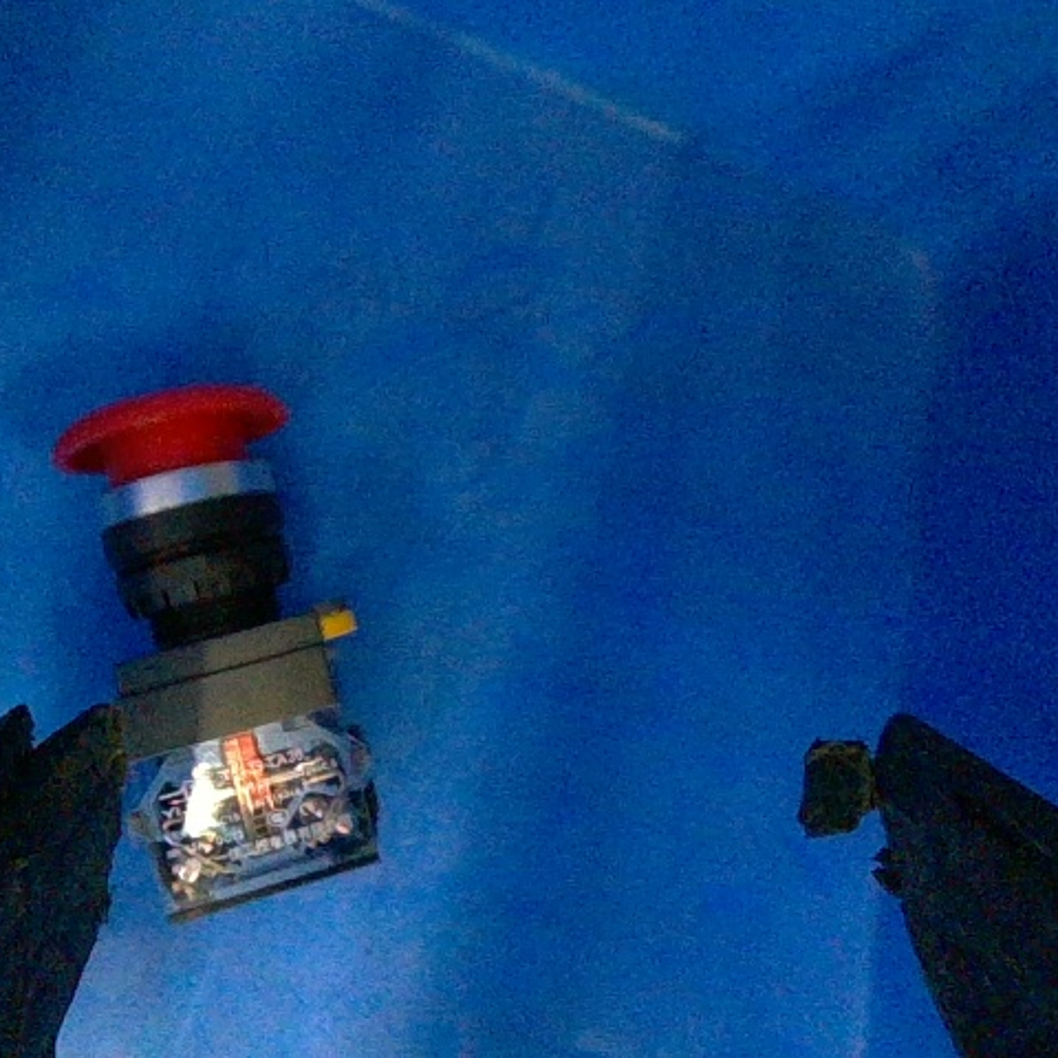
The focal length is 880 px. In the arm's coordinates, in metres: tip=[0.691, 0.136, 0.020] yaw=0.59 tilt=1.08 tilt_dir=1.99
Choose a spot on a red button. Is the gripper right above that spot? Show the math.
Red button: pixel (223, 664)
Where the gripper would land: (369, 832)
Error right in the image ≈ -0.028 m
Error up in the image ≈ 0.021 m
Image right, in the arm's axes = (cos(yaw), sin(yaw)) = (cos(0.59), sin(0.59)) = (0.831, 0.556)
Image up, in the arm's axes = (-sin(yaw), cos(yaw)) = (-0.556, 0.831)
Move = error right * image right + error up * image up = -0.028 * (0.831, 0.556) + 0.021 * (-0.556, 0.831) = (-0.035, 0.002) m
Goal = tip + move = (0.691, 0.136) + (-0.035, 0.002) = (0.656, 0.138) m
Distance to move = sqrt((-0.035)^2 + 0.002^2) = 0.035 m
Lined up (within 0.02 m)? 0.035 >= 0.02, so no
